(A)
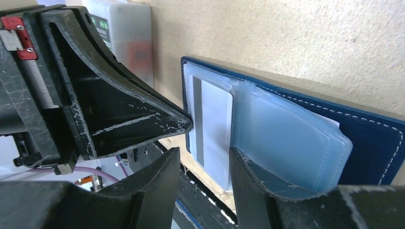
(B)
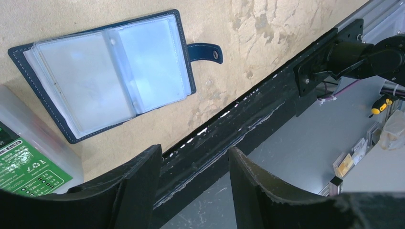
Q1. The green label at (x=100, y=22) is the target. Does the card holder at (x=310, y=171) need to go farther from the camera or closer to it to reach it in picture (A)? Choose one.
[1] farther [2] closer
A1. 1

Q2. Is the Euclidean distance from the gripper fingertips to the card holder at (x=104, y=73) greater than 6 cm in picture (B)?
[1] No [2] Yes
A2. 2

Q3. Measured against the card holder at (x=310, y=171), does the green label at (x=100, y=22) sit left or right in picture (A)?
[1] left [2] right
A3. 1

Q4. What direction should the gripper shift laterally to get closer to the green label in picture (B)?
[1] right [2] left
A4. 2

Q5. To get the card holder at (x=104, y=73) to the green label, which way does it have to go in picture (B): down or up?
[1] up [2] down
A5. 2

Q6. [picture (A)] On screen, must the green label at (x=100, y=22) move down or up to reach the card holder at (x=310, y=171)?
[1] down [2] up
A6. 1

